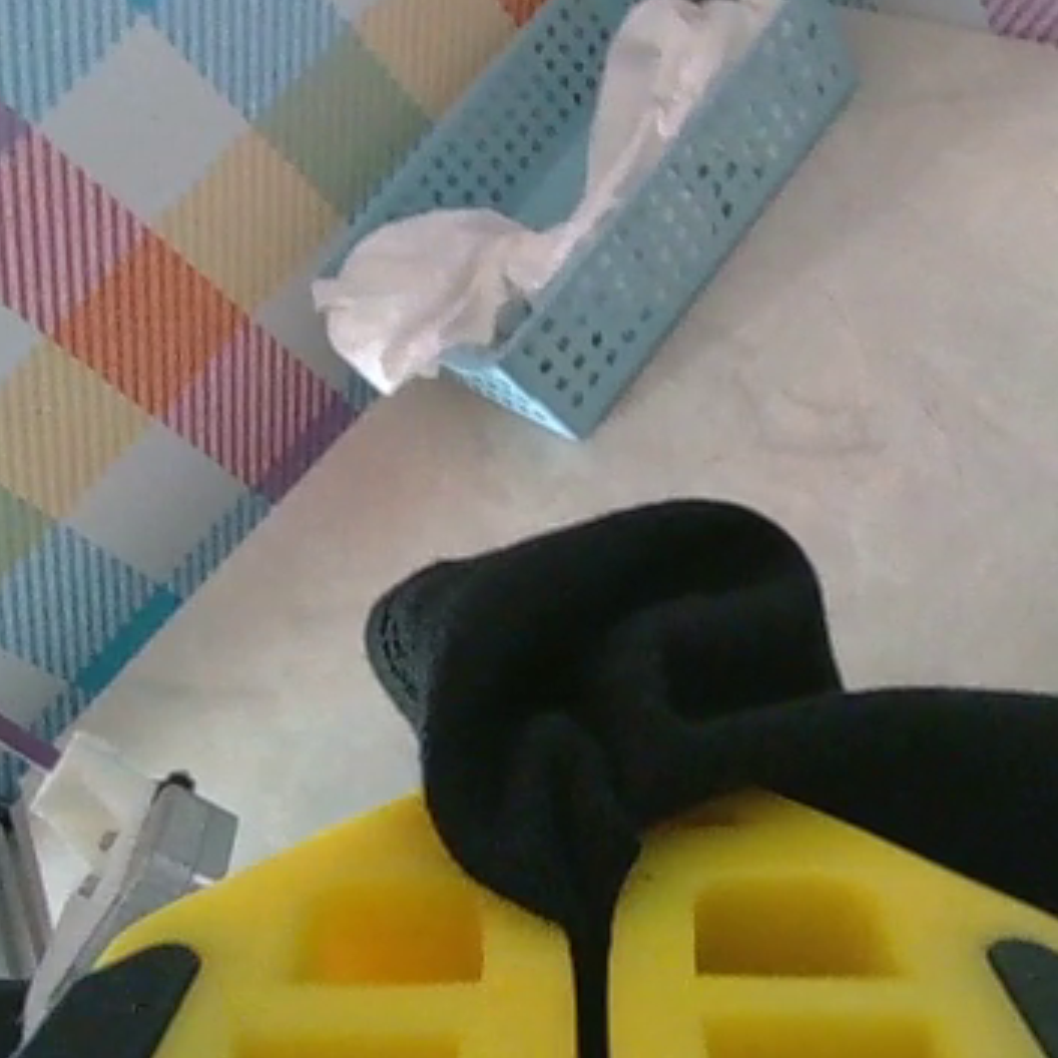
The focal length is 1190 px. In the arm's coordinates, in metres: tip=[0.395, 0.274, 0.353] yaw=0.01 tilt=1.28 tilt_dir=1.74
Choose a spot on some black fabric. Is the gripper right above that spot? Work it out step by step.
Black fabric: at (605, 674)
Going straight down, the gripper lands at: (588, 816)
Error right in the picture ≈ 0.009 m
Error up in the picture ≈ 0.003 m
Picture right, in the arm's axes = (cos(yaw), sin(yaw)) = (cos(0.01), sin(0.01)) = (1.000, 0.010)
Picture up, in the arm's axes = (-sin(yaw), cos(yaw)) = (-0.010, 1.000)
Move = error right × picture right + error up × picture up = 0.009 × (1.000, 0.010) + 0.003 × (-0.010, 1.000) = (0.009, 0.003) m
Goal = tip + move = (0.395, 0.274) + (0.009, 0.003) = (0.404, 0.277) m
Distance to move = √(0.009² + 0.003²) = 0.009 m
Lined up (within 0.02 m)? 0.009 < 0.02, so yes
